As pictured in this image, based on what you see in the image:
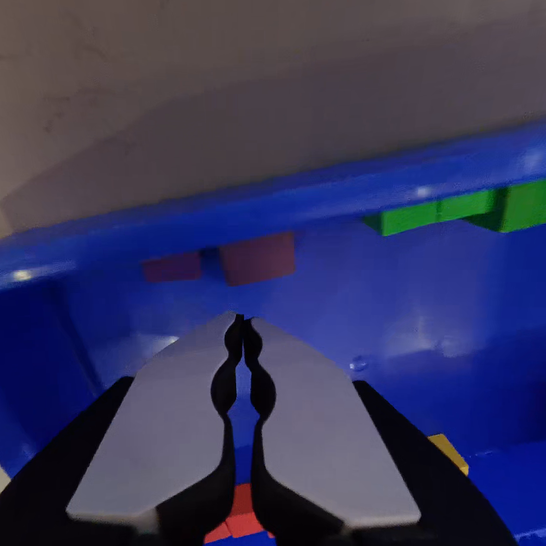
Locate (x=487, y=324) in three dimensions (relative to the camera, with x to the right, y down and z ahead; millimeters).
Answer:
(105, 28, 193)

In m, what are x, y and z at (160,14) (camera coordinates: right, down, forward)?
(-0.035, -0.076, 0.128)

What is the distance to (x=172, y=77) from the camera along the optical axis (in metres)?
0.133

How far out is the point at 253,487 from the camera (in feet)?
0.234

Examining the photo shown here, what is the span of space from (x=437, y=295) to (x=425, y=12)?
10.5 centimetres

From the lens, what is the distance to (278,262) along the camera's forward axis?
148 millimetres

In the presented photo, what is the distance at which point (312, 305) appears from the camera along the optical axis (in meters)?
0.171

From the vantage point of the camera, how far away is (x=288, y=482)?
0.211 feet

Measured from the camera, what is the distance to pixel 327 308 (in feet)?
0.569

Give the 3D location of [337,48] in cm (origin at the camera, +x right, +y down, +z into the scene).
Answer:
(2.0, -7.1, 14.1)

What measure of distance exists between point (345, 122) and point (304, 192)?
107 millimetres

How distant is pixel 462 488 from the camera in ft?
0.220

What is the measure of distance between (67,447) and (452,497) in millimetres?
75

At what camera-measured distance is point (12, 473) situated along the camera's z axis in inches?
4.50

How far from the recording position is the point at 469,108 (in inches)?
6.15
